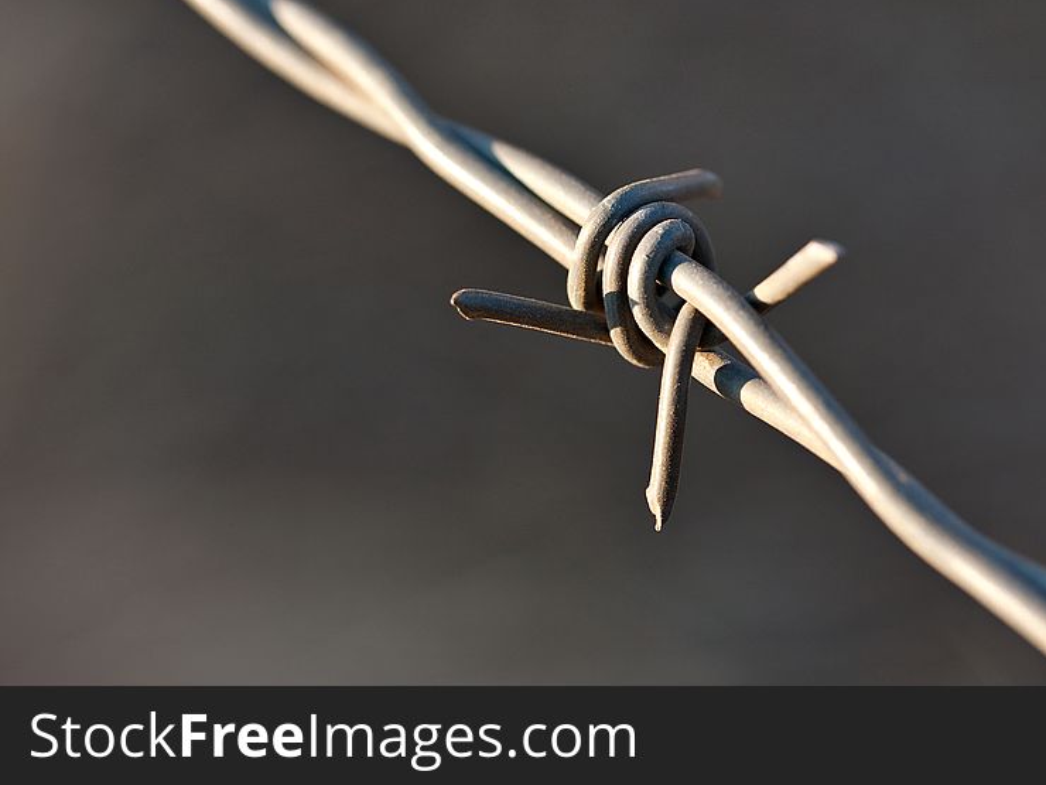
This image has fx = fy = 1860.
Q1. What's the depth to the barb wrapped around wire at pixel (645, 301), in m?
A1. Somewhere near 0.116 m.

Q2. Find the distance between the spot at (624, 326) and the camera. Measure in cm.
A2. It's roughly 11.8 cm from the lens.

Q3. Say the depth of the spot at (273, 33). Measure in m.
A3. Somewhere near 0.135 m.

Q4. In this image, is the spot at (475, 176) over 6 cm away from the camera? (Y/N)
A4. Y.

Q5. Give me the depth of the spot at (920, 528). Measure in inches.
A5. I'd say 3.9 in.

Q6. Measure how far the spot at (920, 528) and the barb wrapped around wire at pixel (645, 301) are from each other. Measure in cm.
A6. ~2.5 cm

